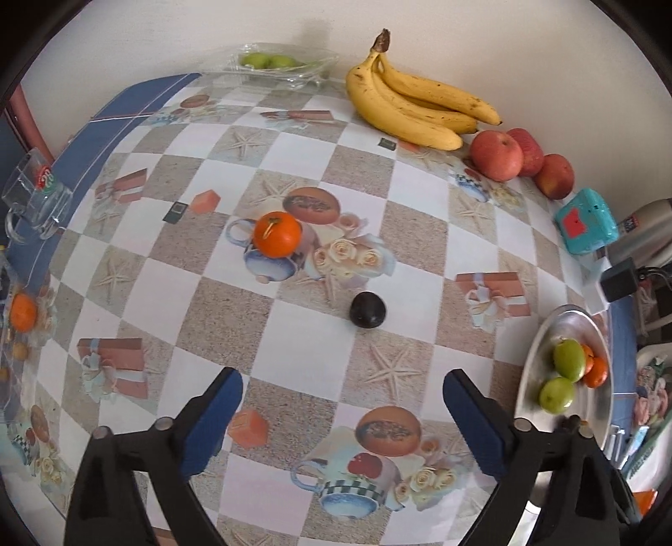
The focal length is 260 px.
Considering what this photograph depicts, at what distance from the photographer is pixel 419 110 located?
0.854 feet

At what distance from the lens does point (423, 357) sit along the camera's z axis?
0.194 metres

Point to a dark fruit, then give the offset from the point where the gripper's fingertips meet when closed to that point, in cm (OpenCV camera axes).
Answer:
(368, 310), offset (2.0, -2.5, 4.9)

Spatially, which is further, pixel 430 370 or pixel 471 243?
pixel 471 243

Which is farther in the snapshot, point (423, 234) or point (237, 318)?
point (423, 234)

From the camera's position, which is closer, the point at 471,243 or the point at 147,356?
the point at 147,356

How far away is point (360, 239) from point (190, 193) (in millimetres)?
174

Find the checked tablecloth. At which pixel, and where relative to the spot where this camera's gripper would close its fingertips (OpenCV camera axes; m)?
[294,336], offset (-0.033, -0.005, 0.056)

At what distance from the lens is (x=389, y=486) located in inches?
6.17

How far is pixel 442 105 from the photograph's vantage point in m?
0.259

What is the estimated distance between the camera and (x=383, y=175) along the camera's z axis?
9.57 inches

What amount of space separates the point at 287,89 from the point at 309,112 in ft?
0.283

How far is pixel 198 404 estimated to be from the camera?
7.3 centimetres

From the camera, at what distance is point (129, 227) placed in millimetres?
191

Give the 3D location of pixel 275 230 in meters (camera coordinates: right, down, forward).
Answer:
(-0.047, -0.046, 0.177)

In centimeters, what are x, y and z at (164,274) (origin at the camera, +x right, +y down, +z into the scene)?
(-15.1, -1.8, 18.4)

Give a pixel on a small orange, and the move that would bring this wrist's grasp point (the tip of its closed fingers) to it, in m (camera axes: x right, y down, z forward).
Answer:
[276,234], offset (-0.045, -0.078, 0.047)

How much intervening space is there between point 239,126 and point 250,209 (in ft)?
0.446

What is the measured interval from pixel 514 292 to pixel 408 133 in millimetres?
216

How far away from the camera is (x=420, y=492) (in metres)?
0.157
